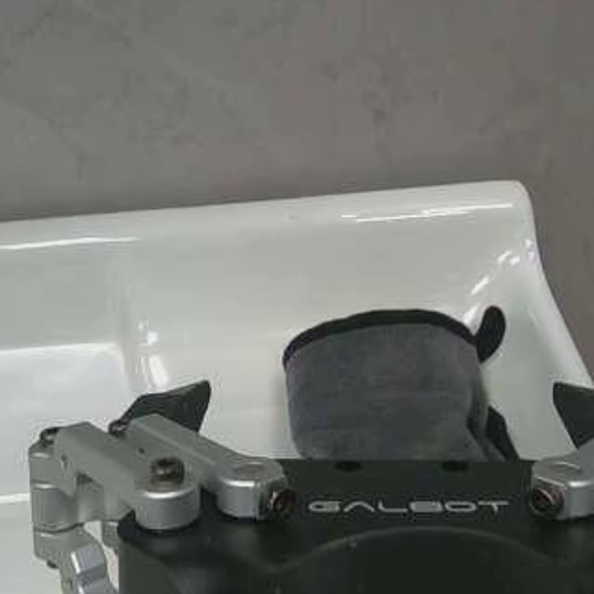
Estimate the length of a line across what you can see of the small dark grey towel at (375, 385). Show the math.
Actual span ≈ 8.5 cm
Endpoints: (288, 387), (483, 384)
Span in the image = √((483 − 288)² + (387 − 384)²) = 195 px
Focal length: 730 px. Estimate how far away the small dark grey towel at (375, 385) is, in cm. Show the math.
Depth = focal length × actual span / span in the image = 730 × 8.5 / 195 = 31.8 cm
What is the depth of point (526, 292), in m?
0.363
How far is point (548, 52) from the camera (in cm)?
36.9
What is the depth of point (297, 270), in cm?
37.8
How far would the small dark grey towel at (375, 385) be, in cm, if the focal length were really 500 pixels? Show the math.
Depth = focal length × actual span / span in the image = 500 × 8.5 / 195 = 21.8 cm
